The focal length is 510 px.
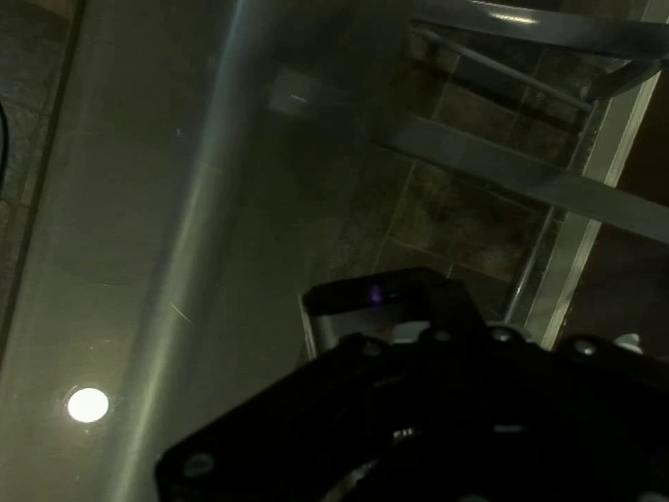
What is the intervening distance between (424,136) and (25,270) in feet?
0.492

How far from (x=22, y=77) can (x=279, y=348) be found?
85.1cm

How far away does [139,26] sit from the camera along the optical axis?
0.556 feet

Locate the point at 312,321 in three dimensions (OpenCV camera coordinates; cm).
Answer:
(-0.7, 2.3, 16.7)

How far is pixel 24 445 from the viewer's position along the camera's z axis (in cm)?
19.6

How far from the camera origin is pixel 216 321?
0.665ft

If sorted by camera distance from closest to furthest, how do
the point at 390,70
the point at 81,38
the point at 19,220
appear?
the point at 81,38 < the point at 390,70 < the point at 19,220

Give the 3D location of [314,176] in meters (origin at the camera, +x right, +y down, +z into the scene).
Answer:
(-0.007, -0.028, 0.194)

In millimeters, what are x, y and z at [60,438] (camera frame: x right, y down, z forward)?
(-105, 72, 200)

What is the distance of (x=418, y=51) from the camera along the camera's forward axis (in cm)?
20.2

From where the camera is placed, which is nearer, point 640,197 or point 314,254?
point 314,254

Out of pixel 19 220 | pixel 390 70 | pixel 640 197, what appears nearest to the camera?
pixel 390 70

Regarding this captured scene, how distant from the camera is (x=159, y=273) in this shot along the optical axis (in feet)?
0.635

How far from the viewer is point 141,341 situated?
19.9cm

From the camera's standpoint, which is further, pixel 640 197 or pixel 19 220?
pixel 19 220

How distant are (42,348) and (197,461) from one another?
5.15 inches

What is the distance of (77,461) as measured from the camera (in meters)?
0.205

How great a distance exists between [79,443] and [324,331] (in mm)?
114

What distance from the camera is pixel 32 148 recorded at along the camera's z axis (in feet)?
2.844

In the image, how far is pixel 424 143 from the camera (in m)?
0.198

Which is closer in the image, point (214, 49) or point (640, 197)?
point (214, 49)

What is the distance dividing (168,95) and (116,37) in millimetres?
23

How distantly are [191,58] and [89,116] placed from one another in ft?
0.127
